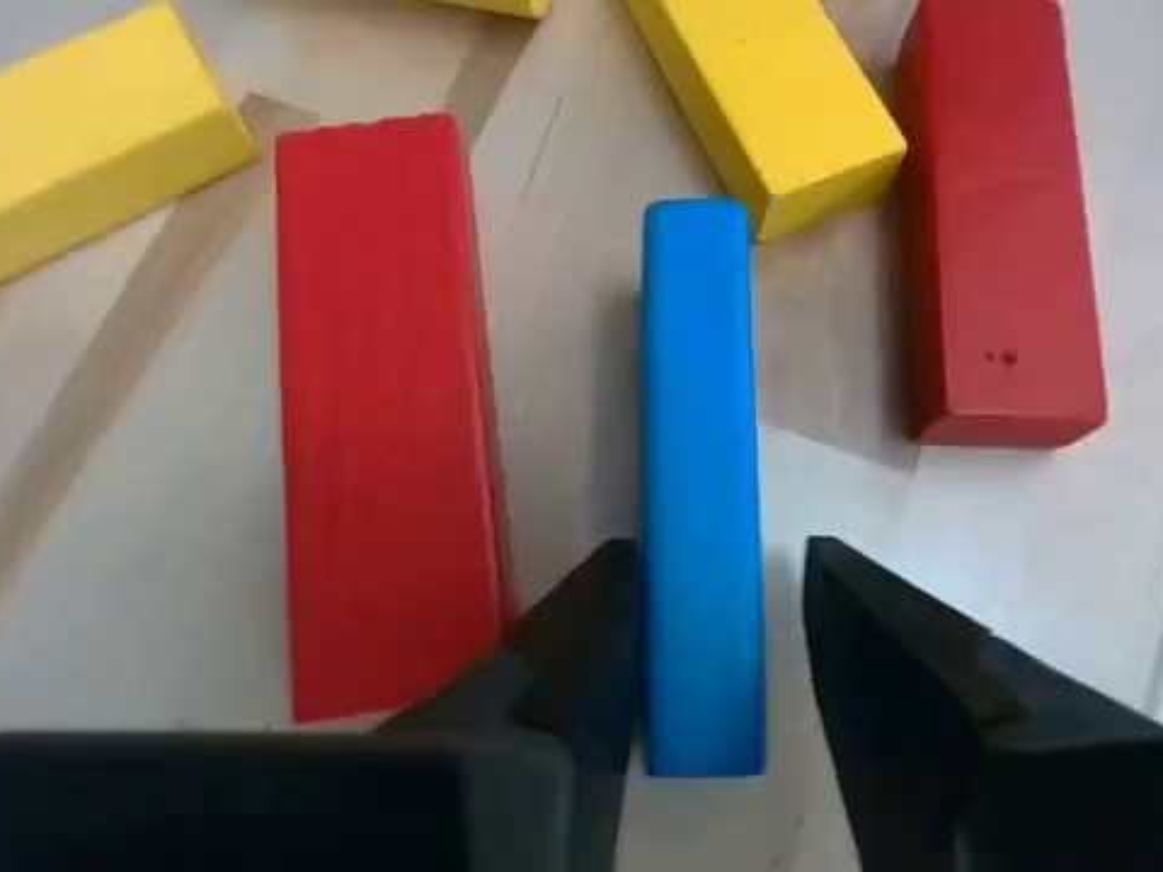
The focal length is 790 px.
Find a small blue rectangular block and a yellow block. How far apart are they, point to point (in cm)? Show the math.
Small blue rectangular block: pixel (703, 570), depth ≈ 9.3 cm
Yellow block: pixel (13, 168), depth ≈ 12.0 cm
Gap in the image plane ≈ 11.9 cm
Depth gap = 12.0 - 9.3 = 2.7 cm
Straight-line distance = √(gap in the image plane² + depth gap²) = √(11.9² + 2.7²) = 12.2 cm
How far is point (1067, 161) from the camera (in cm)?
12.3
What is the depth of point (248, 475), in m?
0.122
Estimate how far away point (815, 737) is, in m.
0.113
